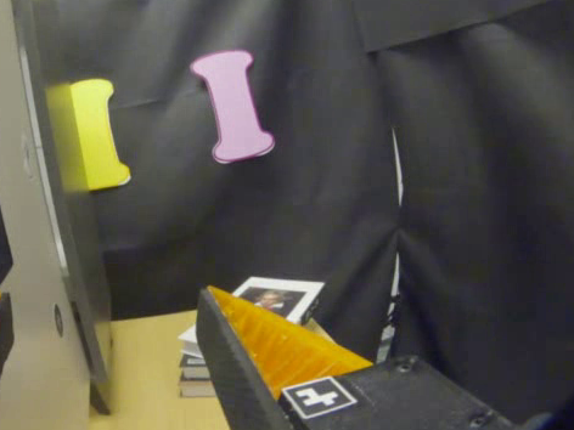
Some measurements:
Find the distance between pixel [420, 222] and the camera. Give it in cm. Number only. 106.7
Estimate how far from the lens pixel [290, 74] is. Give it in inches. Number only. 37.7
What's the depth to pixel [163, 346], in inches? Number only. 28.9
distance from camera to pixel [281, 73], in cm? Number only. 94.7
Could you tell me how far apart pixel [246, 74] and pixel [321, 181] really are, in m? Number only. 0.368
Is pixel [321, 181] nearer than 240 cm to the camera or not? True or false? true
